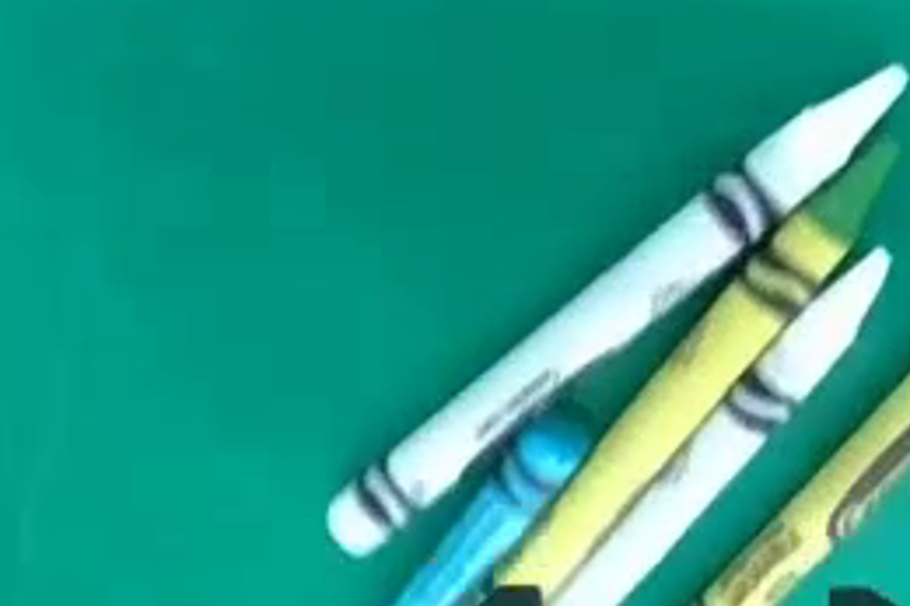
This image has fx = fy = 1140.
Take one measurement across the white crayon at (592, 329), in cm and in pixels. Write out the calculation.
True size: about 9.8 cm
Edges: (335, 539), (905, 75)
Apparent size = sqrt((905 - 335)^2 + (539 - 75)^2) = 735 px
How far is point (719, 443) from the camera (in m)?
0.156
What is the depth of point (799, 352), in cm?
14.8
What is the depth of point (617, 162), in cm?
14.2
